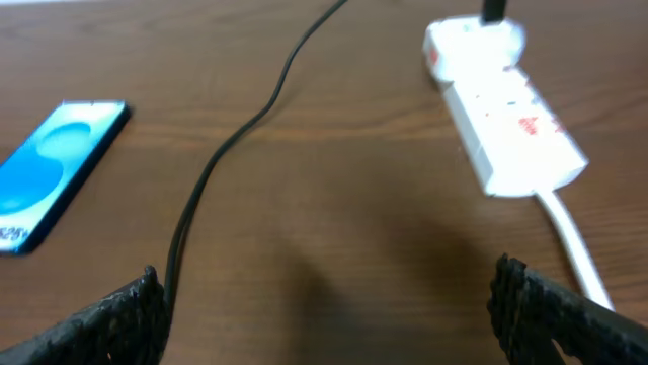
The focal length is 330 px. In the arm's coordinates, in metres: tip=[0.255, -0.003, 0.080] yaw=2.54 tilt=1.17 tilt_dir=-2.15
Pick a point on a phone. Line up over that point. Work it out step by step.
Phone: at (46, 170)
Spot straight below the gripper: below the image
Offset right in the image ≈ -0.222 m
Offset up in the image ≈ 0.139 m
Image right, in the arm's axes = (cos(yaw), sin(yaw)) = (cos(2.54), sin(2.54)) = (-0.824, 0.566)
Image up, in the arm's axes = (-sin(yaw), cos(yaw)) = (-0.566, -0.824)
Move = offset right × image right + offset up × image up = -0.222 × (-0.824, 0.566) + 0.139 × (-0.566, -0.824) = (0.104, -0.240) m
New position = tip + move = (0.255, -0.003) + (0.104, -0.240) = (0.359, -0.243) m
Length of the move = √(0.104² + (-0.240)²) = 0.262 m
Lined up before moving (within 0.02 m)? 0.262 ≥ 0.02, so no
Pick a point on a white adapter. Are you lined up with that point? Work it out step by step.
White adapter: at (528, 158)
Spot straight below the gripper: below the image
Offset right in the image ≈ 0.131 m
Offset up in the image ≈ 0.117 m
Image right, in the arm's axes = (cos(yaw), sin(yaw)) = (cos(2.54), sin(2.54)) = (-0.824, 0.566)
Image up, in the arm's axes = (-sin(yaw), cos(yaw)) = (-0.566, -0.824)
Move = offset right × image right + offset up × image up = 0.131 × (-0.824, 0.566) + 0.117 × (-0.566, -0.824) = (-0.174, -0.022) m
New position = tip + move = (0.255, -0.003) + (-0.174, -0.022) = (0.081, -0.025) m
Length of the move = √((-0.174)² + (-0.022)²) = 0.175 m
Lined up (within 0.02 m)? 0.175 ≥ 0.02, so no
